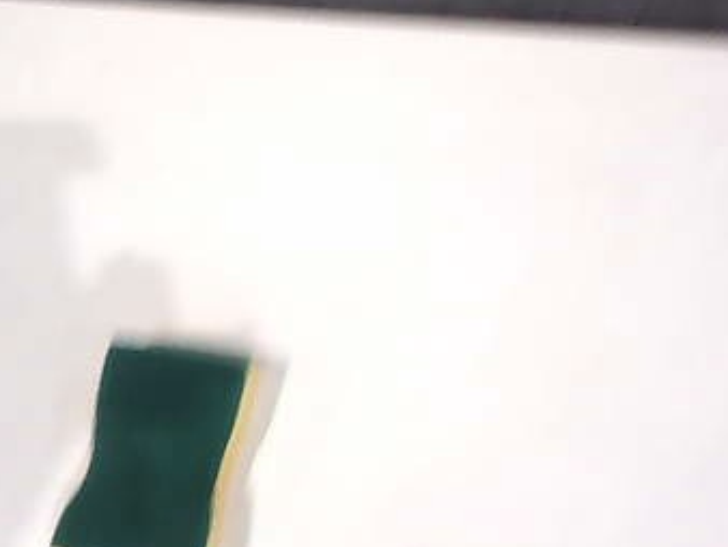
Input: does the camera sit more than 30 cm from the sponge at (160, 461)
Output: yes
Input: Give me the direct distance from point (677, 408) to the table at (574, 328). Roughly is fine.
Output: Point (677, 408) and the table at (574, 328) are 6 cm apart.
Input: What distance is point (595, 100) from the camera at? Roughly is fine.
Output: The depth of point (595, 100) is 51 cm.
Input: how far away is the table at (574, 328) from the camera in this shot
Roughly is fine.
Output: The distance between the lens and the table at (574, 328) is 47 cm.
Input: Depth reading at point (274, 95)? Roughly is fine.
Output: In this image, the depth of point (274, 95) is roughly 53 cm.
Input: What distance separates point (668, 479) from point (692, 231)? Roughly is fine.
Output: From point (668, 479) to point (692, 231) it is 12 cm.
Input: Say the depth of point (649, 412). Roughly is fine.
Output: The camera sees point (649, 412) at a depth of 45 cm.
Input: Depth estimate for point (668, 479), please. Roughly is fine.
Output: Relative to the camera, point (668, 479) sits at a depth of 44 cm.
